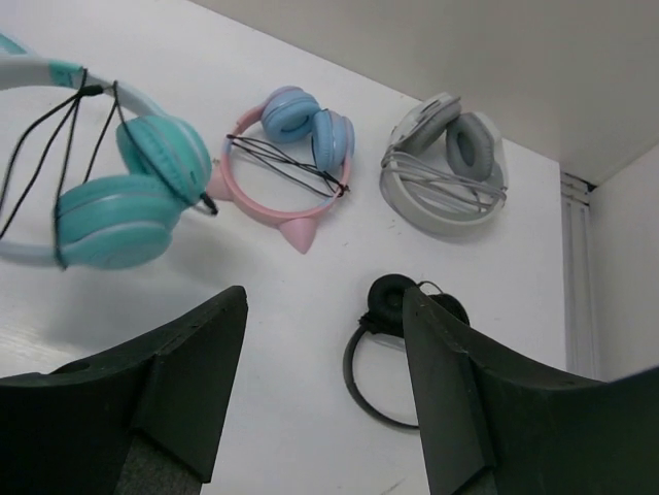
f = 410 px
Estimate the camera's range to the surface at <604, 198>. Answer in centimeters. The depth is 76.0 cm.
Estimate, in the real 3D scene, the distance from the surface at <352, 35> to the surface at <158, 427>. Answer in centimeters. approx 72.0 cm
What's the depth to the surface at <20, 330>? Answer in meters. Close to 0.406 m.
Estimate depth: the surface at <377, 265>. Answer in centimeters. I'd say 55.6 cm.
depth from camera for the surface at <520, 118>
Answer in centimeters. The depth is 72.1 cm.
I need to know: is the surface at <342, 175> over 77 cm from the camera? No.
